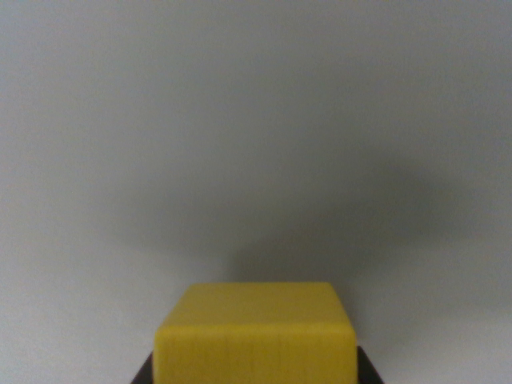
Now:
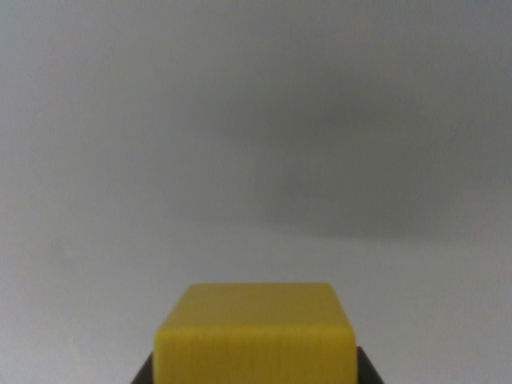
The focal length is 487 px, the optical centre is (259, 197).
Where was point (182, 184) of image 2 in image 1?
[138, 101]
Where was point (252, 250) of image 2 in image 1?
[244, 201]
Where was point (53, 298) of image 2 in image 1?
out of view
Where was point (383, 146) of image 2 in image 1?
[445, 37]
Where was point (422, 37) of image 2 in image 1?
out of view
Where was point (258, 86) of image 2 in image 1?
out of view
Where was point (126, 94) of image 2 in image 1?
out of view
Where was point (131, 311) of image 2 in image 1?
[63, 295]
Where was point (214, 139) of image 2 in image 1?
[184, 30]
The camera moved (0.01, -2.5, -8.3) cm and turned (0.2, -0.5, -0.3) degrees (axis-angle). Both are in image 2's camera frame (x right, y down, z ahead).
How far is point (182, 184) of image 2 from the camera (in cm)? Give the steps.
In image 1: (138, 101)
Lens distortion: small
With the camera's turn undone = (138, 101) rotated by (-0.2, 0.5, 0.3) degrees = (143, 102)
Shift in y = 102 - 184 = -82 px
Pixels from centre = 102 - 197 = -95 px
Depth = (focal length × move down - pixels from centre × move ahead) / shift = (487 × (-2.5) - (-95) × (-8.3)) / (-82) = (-1217.5 - 788.5) / (-82) = -2006 / (-82) = 24.5 cm
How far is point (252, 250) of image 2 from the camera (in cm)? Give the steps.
In image 1: (244, 201)
Lens distortion: small
With the camera's turn undone = (244, 201) rotated by (-0.2, 0.5, 0.3) degrees = (248, 203)
Shift in y = 203 - 250 = -47 px
Pixels from centre = 203 - 197 = 6 px
Depth = (focal length × move down - pixels from centre × move ahead) / shift = (487 × (-2.5) - 6 × (-8.3)) / (-47) = (-1217.5 - (-49.8)) / (-47) = -1167.7 / (-47) = 24.8 cm
